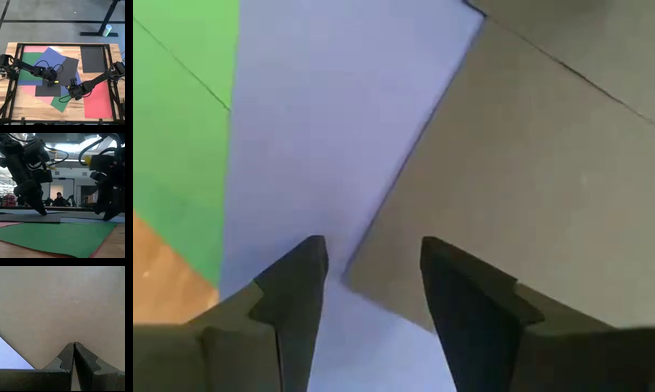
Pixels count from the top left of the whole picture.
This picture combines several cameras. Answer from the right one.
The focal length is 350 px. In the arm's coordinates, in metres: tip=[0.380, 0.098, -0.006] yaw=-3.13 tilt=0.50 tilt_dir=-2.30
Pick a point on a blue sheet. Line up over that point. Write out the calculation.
Blue sheet: at (323, 130)
Where the gripper would land: (369, 254)
Error right in the image: about -0.016 m
Error up in the image: about 0.039 m
Image right, in the arm's axes = (cos(yaw), sin(yaw)) = (cos(-3.13), sin(-3.13)) = (-1.000, -0.012)
Image up, in the arm's axes = (-sin(yaw), cos(yaw)) = (0.012, -1.000)
Move = error right * image right + error up * image up = -0.016 * (-1.000, -0.012) + 0.039 * (0.012, -1.000) = (0.016, -0.039) m
Target = tip + move = (0.380, 0.098) + (0.016, -0.039) = (0.396, 0.059) m
Distance to move = sqrt(0.016^2 + (-0.039)^2) = 0.042 m
Lined up before moving (within 0.02 m)? 0.042 >= 0.02, so no
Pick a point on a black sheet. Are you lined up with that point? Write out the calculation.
Black sheet: at (564, 186)
Where the gripper would land: (369, 254)
Error right in the image: about 0.091 m
Error up in the image: about 0.023 m
Image right, in the arm's axes = (cos(yaw), sin(yaw)) = (cos(-3.13), sin(-3.13)) = (-1.000, -0.012)
Image up, in the arm's axes = (-sin(yaw), cos(yaw)) = (0.012, -1.000)
Move = error right * image right + error up * image up = 0.091 * (-1.000, -0.012) + 0.023 * (0.012, -1.000) = (-0.091, -0.024) m
Target = tip + move = (0.380, 0.098) + (-0.091, -0.024) = (0.289, 0.074) m
Distance to move = sqrt((-0.091)^2 + (-0.024)^2) = 0.094 m
Lined up (within 0.02 m)? 0.094 >= 0.02, so no
